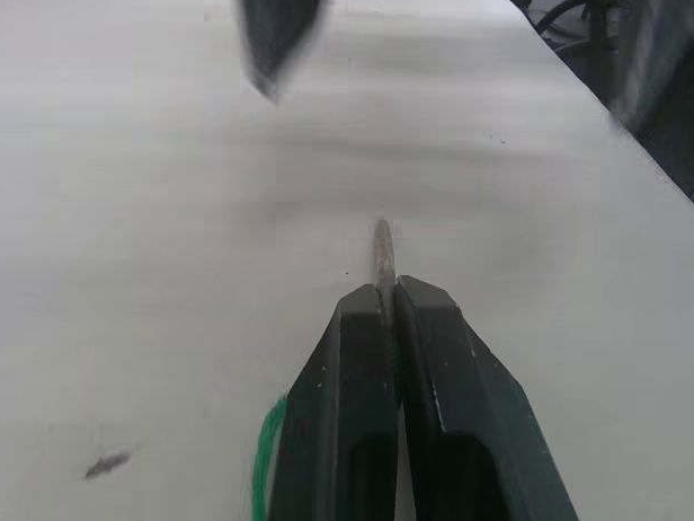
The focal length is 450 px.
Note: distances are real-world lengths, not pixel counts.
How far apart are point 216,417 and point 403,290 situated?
45 millimetres

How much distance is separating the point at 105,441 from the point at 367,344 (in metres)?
0.057

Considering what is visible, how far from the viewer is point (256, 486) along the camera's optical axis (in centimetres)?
7.9

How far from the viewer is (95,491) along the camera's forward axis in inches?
3.15

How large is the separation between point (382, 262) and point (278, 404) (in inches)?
1.65

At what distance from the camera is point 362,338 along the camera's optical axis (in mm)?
70

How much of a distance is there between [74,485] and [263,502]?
0.035 m

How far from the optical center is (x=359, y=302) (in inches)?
3.18

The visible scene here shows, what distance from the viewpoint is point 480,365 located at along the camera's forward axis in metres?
0.067

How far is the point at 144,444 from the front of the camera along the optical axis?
8.5cm

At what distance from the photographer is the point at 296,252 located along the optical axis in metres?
0.117

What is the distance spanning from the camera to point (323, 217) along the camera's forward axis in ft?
0.413

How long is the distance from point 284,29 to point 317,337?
0.219 ft

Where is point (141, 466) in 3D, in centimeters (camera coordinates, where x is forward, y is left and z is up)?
(8.3, 3.8, -3.8)

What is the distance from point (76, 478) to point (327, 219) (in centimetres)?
8.1

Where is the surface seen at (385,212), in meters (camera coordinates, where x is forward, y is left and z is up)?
(0.128, -0.011, 0.014)

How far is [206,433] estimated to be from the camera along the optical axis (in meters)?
0.086

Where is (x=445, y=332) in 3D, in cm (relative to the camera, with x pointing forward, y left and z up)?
(7.1, -1.6, -1.1)
